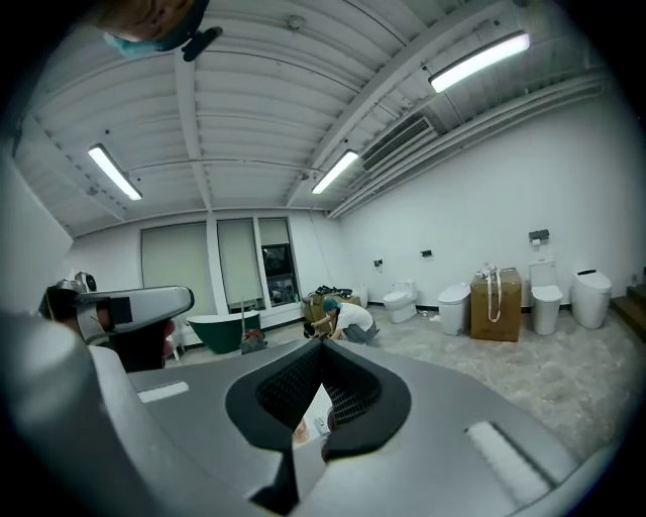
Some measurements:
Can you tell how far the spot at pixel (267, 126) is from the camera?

approximately 4 ft

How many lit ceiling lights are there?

Three lights

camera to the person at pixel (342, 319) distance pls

approximately 5 ft

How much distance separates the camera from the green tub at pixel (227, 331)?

approximately 6 ft

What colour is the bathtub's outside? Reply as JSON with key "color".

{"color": "green"}

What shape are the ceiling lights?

Long, thin rectangles

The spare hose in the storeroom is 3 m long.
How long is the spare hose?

The spare hose is 3 m long.

